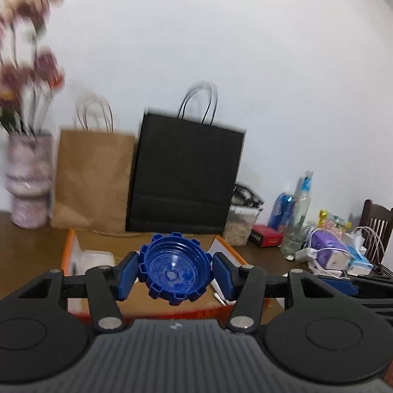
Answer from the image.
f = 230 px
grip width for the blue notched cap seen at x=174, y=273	4.9 centimetres
